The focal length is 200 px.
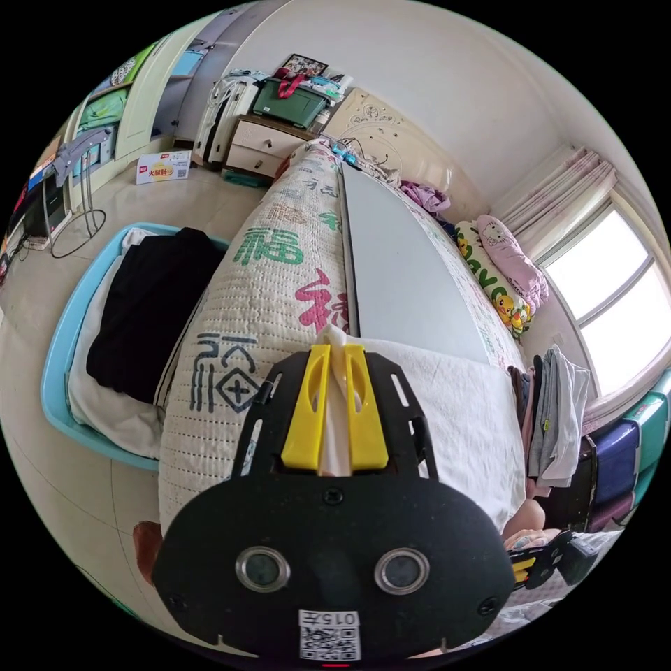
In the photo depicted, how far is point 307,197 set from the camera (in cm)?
40.1

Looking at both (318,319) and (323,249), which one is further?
(323,249)

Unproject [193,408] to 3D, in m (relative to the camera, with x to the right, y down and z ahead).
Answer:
(-0.117, 0.055, 0.128)

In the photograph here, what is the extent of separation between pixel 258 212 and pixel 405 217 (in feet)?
2.35

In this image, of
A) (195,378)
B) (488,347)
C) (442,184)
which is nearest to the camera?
(195,378)

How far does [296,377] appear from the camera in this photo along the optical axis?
3.72 inches

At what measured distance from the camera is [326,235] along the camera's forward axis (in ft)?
1.10

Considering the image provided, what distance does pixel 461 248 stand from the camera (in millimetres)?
1303

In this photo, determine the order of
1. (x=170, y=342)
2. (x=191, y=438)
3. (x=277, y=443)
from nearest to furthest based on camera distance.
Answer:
(x=277, y=443) < (x=191, y=438) < (x=170, y=342)

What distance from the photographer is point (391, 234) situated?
483mm

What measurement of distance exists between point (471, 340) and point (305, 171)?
0.72 metres

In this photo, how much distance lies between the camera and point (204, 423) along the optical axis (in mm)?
125

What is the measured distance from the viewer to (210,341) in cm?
16.0

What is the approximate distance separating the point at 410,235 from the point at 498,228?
4.006 ft

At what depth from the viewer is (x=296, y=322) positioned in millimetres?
200

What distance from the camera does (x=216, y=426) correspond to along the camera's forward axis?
127 millimetres

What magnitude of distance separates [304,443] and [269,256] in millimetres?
240

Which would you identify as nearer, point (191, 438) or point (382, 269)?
point (191, 438)

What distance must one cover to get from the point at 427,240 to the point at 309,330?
30.27 inches

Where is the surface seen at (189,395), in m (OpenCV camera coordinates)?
(-0.125, 0.046, 0.133)

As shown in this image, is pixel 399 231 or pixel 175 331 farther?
pixel 399 231

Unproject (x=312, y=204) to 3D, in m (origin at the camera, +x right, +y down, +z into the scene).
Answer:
(-0.060, -0.313, 0.384)

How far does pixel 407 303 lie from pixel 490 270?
1332mm
